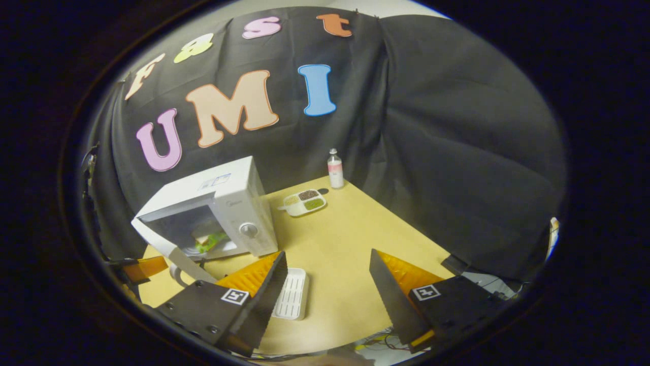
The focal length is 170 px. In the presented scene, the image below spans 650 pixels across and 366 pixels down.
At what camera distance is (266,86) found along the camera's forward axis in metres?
0.519

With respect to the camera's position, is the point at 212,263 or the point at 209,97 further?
the point at 209,97

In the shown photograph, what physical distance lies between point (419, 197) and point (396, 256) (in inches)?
24.28

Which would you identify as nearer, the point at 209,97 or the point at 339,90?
the point at 209,97

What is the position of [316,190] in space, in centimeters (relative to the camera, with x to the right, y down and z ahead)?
(-3.6, 1.3, 70.5)

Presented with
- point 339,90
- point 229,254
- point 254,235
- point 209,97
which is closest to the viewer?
point 254,235

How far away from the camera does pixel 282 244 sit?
0.454 metres

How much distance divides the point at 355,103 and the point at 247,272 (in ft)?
2.758

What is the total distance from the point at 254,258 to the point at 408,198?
35.46 inches

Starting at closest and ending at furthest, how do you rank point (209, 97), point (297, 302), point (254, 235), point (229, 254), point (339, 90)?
point (297, 302) → point (254, 235) → point (229, 254) → point (209, 97) → point (339, 90)

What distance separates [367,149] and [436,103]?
19.50 inches

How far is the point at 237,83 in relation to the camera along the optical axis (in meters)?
0.457

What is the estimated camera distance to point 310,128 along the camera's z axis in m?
0.700

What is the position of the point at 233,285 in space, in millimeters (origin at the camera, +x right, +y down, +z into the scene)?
(-59, 72, 74)

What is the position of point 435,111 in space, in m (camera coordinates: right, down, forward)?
(0.512, -0.401, 0.539)

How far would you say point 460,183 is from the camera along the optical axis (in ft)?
1.868

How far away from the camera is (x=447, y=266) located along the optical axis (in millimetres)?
262

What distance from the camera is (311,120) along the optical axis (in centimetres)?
68.2

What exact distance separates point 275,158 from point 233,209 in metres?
0.440

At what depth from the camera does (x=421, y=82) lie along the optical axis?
51.2 cm

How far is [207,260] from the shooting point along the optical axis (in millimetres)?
389

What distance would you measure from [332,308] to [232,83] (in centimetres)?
88.4
